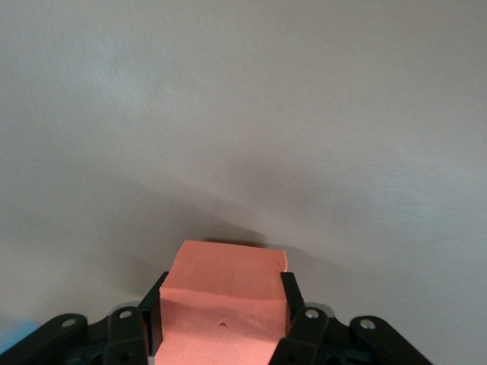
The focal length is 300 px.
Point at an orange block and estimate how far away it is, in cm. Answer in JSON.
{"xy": [224, 303], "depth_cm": 12.8}
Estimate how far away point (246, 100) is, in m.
0.186
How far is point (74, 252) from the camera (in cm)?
20.4
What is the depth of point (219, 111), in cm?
18.8
